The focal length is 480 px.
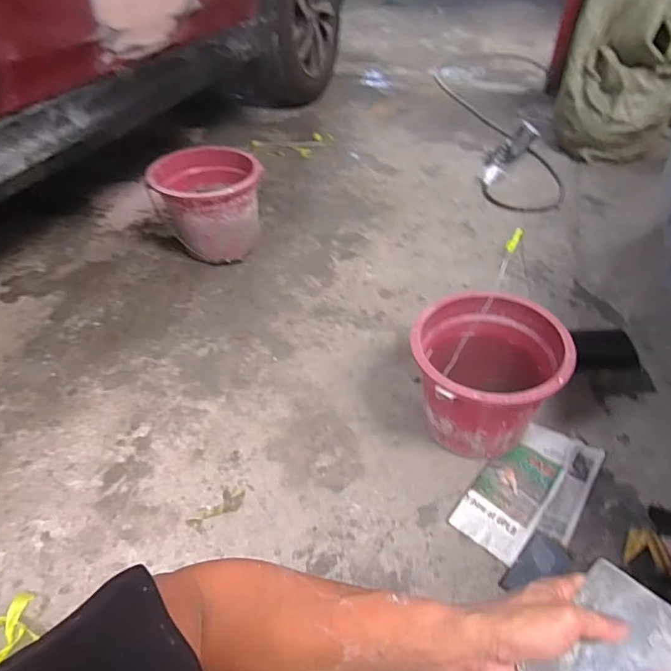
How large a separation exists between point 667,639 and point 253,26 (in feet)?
6.439

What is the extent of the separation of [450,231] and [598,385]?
66.9 cm

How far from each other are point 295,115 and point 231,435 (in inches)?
63.59

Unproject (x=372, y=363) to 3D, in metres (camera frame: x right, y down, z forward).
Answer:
(0.090, 0.067, 1.087)

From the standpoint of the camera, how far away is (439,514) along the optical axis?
80.9cm

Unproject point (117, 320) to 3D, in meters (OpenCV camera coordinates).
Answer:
(-0.510, -0.029, 1.218)

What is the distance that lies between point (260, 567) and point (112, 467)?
26.41 inches

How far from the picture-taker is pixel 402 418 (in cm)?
96.5

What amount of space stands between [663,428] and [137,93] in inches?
59.19

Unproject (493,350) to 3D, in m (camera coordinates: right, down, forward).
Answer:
(0.316, 0.030, 0.928)

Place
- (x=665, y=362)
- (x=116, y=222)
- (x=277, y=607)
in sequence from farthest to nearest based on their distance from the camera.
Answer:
(x=116, y=222)
(x=665, y=362)
(x=277, y=607)

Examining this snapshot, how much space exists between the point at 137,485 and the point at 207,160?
2.799 ft

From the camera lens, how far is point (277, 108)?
219.7 centimetres

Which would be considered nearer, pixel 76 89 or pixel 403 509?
pixel 403 509

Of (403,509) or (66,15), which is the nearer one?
(403,509)

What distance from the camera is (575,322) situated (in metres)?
1.156

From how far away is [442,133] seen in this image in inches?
78.19

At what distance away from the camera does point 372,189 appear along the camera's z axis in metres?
1.661

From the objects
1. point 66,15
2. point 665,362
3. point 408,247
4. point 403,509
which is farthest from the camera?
point 408,247

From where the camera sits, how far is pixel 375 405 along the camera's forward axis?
99.6 cm

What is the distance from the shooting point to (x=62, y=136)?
3.770 ft

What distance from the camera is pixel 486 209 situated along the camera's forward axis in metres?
1.537

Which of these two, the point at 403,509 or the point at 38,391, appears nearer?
the point at 403,509
